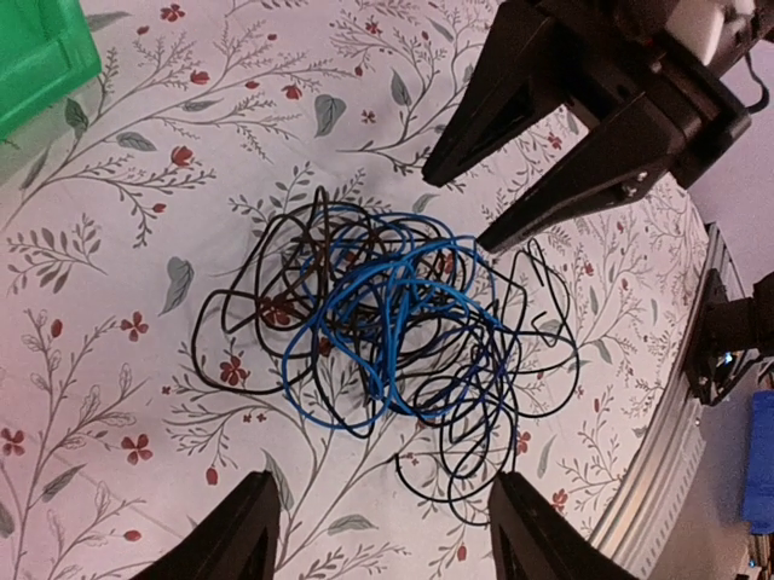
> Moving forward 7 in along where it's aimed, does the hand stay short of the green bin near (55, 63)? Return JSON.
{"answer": false}
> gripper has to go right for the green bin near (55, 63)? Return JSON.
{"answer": false}
